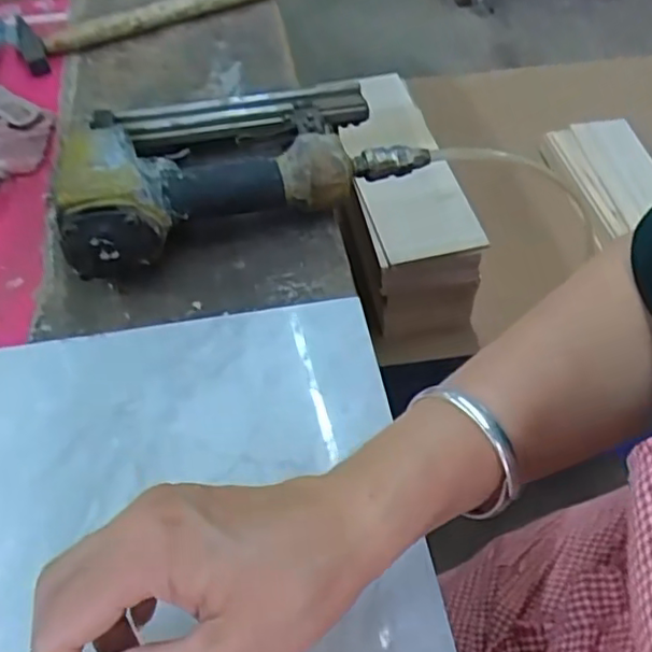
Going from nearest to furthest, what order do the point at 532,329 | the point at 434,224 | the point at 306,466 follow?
the point at 532,329, the point at 306,466, the point at 434,224

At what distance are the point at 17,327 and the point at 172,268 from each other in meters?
0.11

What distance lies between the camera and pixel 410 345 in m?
0.75

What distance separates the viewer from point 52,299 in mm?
456

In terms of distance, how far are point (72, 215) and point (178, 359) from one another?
10.9 centimetres

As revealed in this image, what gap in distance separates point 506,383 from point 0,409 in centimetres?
28.3

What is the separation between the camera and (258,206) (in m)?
0.47

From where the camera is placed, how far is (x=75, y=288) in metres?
0.46

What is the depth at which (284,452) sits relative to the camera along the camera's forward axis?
1.238 feet

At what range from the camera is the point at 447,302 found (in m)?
0.73

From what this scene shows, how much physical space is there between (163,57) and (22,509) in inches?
16.84

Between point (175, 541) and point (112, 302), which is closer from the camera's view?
point (175, 541)

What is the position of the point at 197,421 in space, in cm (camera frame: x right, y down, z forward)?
(-7.4, 5.5, 39.0)

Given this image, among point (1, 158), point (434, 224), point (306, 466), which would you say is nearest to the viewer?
point (306, 466)

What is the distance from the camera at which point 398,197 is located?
26.41 inches

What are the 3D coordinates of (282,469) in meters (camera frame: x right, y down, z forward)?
(-0.024, 0.079, 0.372)

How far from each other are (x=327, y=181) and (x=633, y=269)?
0.22 metres

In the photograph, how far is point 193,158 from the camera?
49.8cm

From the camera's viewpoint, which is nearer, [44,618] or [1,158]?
[44,618]

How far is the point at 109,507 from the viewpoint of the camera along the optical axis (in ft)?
1.18

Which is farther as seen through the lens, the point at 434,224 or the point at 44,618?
the point at 434,224

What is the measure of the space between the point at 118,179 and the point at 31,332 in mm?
117

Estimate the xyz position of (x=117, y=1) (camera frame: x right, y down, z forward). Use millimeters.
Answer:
(-211, -329, 684)
